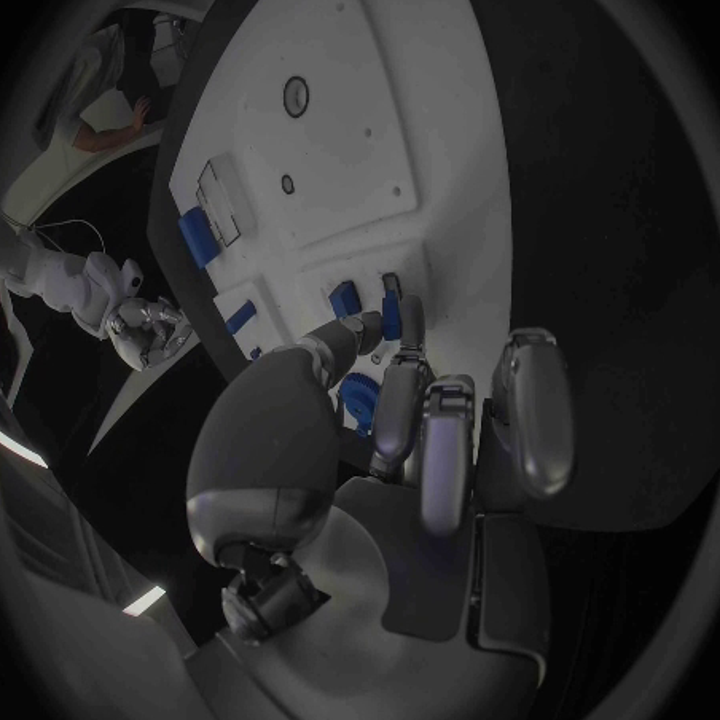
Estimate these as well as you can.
> At which pixel can you see any board, and how far away, in metres?
(375,117), 0.085 m
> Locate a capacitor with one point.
Not in the image
